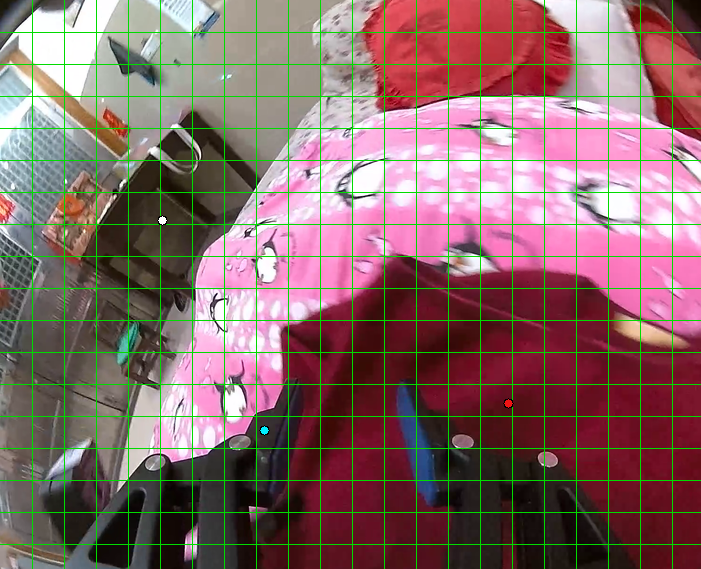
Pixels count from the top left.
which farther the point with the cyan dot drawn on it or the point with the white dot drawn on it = point with the white dot drawn on it
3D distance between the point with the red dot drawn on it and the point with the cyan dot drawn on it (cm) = 10.7
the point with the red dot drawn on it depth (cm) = 11.4
